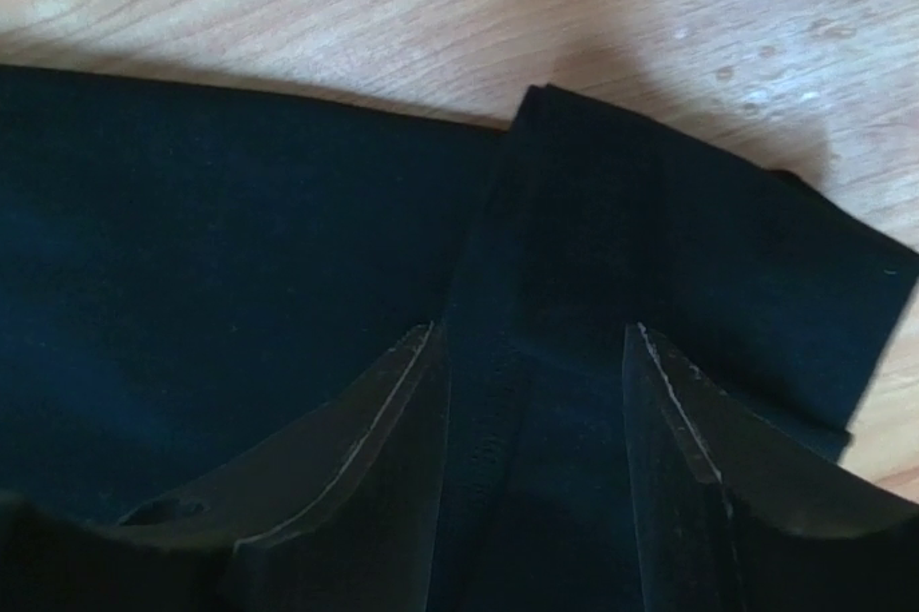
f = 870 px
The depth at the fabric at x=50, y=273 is 8 inches.
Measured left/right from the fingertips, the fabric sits 4 inches left.
